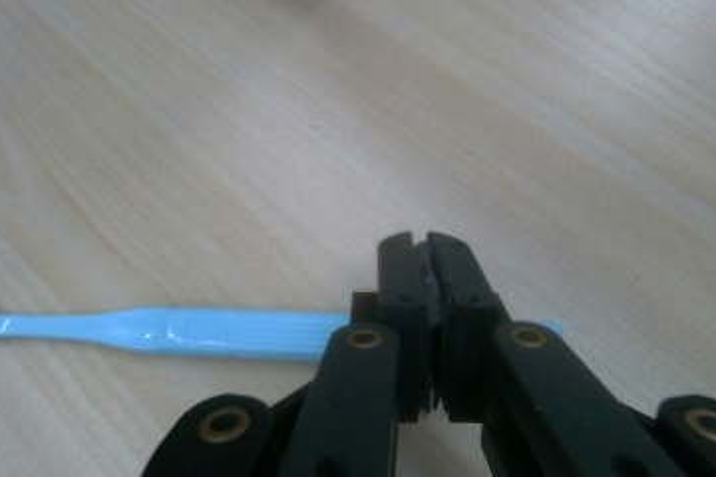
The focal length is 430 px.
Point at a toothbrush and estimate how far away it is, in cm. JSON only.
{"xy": [160, 330], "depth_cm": 11.9}
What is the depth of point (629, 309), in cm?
12.1
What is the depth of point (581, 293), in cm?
12.4
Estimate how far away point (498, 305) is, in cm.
7.5
